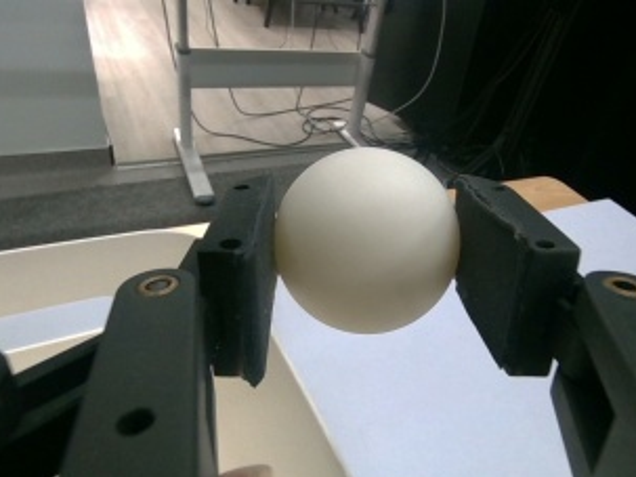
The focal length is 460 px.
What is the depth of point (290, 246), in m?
0.11
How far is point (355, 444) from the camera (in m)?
0.31
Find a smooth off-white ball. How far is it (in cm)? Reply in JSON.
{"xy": [364, 225], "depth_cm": 10.2}
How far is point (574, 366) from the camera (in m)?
0.08
